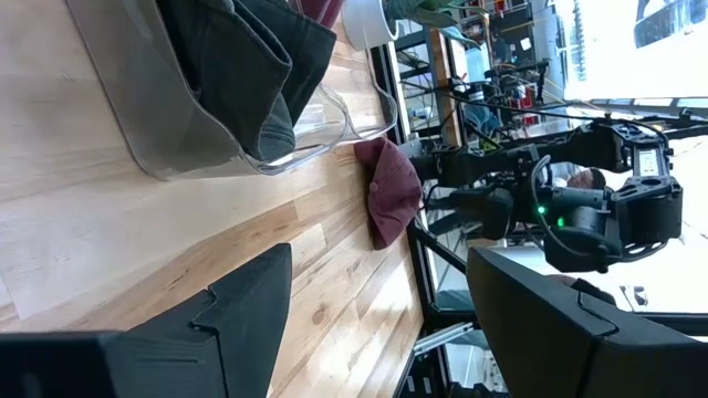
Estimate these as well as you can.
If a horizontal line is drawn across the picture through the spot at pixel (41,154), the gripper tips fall below it.
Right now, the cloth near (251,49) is 154 mm from the gripper tips.
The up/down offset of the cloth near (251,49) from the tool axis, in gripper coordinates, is 68 mm up.
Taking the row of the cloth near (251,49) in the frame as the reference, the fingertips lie below it.
